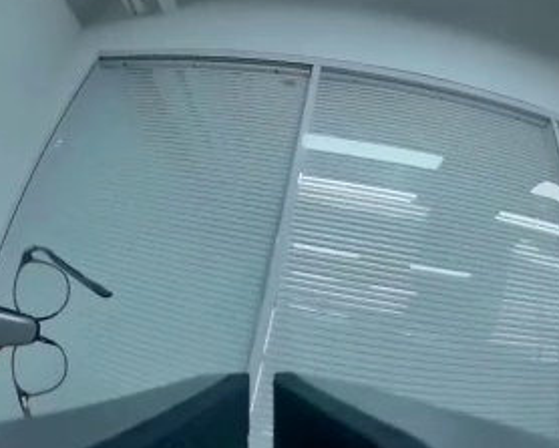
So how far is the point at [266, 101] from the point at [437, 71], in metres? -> 0.747 m.
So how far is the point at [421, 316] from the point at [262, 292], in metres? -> 0.475 m.
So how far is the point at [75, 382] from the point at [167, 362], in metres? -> 0.332 m.
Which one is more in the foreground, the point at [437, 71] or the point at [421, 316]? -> The point at [421, 316].
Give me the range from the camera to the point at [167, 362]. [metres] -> 0.808 m.
